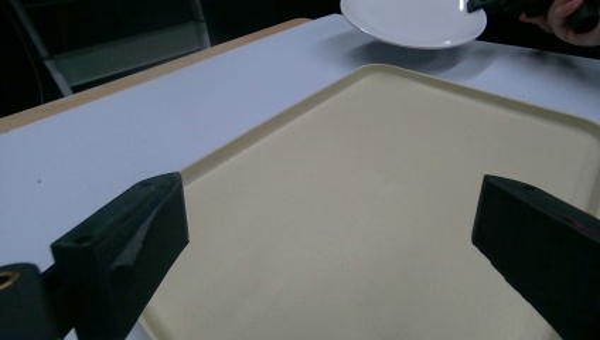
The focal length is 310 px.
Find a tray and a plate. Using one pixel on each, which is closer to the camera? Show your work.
Tray: at (330, 254), depth ≈ 20.7 cm
Plate: at (418, 24), depth ≈ 44.0 cm
Comparison: 20.7 < 44.0
Closer to the camera: tray
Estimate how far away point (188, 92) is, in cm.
40.4
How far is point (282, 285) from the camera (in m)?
0.190
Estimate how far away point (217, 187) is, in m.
0.259
